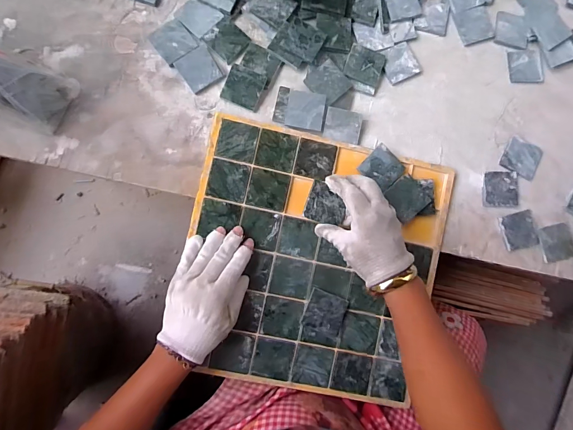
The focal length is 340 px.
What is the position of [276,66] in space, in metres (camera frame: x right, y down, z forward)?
(-0.014, -0.201, 0.467)

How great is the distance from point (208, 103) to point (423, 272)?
0.364m

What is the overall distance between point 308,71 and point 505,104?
28.9 centimetres

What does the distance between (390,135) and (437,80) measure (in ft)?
0.359

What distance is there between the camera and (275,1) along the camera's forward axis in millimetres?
471

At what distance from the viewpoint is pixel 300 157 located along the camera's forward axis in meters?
0.450

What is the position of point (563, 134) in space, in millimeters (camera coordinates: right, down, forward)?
(400, -116, 498)

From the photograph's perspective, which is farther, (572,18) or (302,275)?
(572,18)

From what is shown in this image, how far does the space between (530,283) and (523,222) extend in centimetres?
22.3

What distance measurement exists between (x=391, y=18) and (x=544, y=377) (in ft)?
3.322

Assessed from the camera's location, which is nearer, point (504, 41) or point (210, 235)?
point (210, 235)

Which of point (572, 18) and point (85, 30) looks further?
point (572, 18)

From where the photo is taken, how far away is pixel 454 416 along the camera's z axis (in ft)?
1.139

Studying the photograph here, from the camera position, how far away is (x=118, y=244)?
35.32 inches

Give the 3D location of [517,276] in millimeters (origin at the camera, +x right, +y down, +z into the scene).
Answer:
(424, 113, 630)

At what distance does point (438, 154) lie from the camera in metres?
0.476

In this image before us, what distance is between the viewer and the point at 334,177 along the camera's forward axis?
397 millimetres

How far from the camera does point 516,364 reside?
3.077 ft

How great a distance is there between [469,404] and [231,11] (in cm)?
54.9

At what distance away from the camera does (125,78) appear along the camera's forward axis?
0.456 m

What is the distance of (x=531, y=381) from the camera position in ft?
3.065
